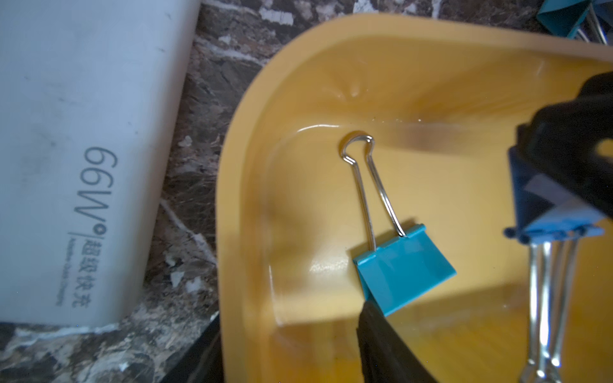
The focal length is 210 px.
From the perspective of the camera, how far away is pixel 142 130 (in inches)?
3.25

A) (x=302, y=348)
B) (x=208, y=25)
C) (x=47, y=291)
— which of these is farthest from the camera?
(x=302, y=348)

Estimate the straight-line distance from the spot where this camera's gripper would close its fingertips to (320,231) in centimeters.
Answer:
4.4

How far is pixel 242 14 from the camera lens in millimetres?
111

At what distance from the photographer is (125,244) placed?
87mm

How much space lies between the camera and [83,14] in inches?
2.92

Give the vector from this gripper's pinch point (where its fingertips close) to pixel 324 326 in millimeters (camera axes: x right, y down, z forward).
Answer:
(14, 28, 36)

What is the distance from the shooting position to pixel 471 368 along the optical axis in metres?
0.132

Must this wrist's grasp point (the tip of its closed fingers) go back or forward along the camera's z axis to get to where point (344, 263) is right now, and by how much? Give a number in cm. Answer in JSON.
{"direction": "forward", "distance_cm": 3.7}

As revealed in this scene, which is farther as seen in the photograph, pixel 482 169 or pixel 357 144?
pixel 482 169

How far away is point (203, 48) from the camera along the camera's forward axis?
0.108 metres

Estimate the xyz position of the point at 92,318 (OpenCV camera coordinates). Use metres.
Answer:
(-0.081, 0.047, 0.083)

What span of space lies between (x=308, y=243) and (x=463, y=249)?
113 millimetres

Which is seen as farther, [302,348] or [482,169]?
[482,169]

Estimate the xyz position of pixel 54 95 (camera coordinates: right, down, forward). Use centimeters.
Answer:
(-8.5, -3.1, 7.4)

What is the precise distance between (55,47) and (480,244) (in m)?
0.241

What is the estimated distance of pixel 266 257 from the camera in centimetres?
12.1

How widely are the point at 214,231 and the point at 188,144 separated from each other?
0.148ft

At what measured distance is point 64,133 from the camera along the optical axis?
7.6cm

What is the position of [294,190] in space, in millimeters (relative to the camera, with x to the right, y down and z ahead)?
(-4, 0, 122)

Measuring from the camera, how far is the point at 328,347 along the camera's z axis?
0.132 m

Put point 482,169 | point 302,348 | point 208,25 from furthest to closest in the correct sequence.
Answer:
point 482,169, point 302,348, point 208,25

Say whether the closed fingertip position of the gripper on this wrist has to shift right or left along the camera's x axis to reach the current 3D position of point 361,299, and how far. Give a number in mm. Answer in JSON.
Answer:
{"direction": "right", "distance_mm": 38}

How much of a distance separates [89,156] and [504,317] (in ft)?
0.864

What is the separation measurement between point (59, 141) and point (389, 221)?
157 mm
